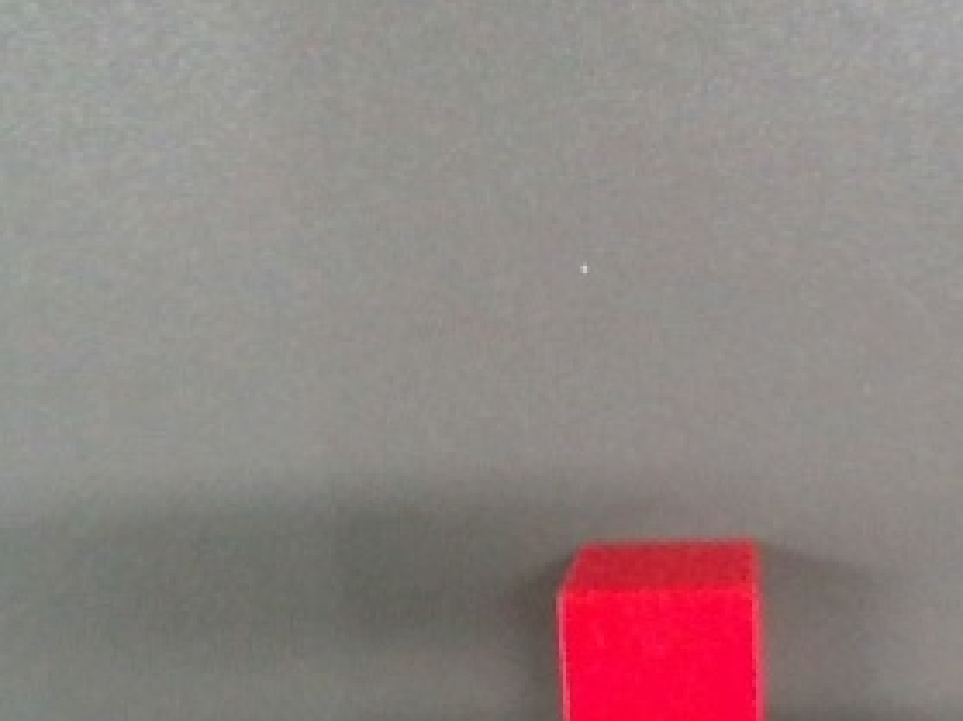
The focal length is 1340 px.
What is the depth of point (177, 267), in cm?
25.8
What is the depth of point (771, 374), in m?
0.257
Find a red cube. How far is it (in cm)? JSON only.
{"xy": [657, 622], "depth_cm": 22.3}
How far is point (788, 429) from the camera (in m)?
0.259
